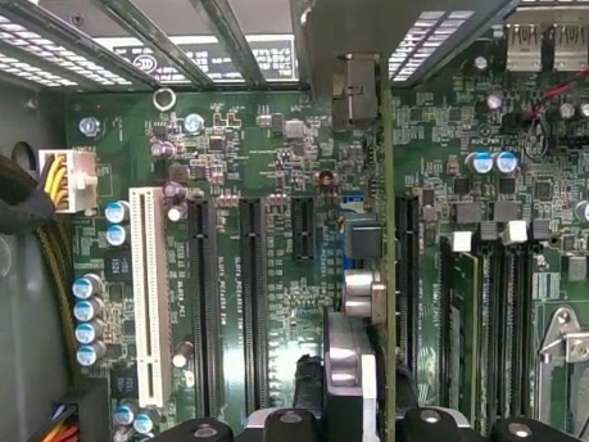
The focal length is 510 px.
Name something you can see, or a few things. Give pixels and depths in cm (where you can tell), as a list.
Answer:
- gpu (386, 239)
- motherboard (284, 226): 20.7 cm

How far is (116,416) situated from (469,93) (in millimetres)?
194

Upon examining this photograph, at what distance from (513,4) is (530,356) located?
152 millimetres

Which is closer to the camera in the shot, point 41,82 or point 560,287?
point 41,82

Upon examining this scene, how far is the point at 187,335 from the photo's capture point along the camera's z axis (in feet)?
0.693

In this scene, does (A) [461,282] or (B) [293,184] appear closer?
(A) [461,282]

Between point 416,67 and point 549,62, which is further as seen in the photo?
point 549,62

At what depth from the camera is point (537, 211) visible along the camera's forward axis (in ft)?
0.664

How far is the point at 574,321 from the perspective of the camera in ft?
0.669

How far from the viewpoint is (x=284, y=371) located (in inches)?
8.29

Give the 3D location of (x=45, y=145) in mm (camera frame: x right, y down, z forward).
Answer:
(-99, -30, 205)

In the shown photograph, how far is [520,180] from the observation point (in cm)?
20.2

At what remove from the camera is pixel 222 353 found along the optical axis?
0.210 metres

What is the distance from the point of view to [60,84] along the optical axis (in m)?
0.188

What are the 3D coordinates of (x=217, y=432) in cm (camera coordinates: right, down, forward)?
(-1.5, 4.1, 10.0)

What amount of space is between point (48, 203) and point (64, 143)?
0.167 feet

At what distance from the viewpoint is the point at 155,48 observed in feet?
0.470

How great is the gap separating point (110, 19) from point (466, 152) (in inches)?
5.54
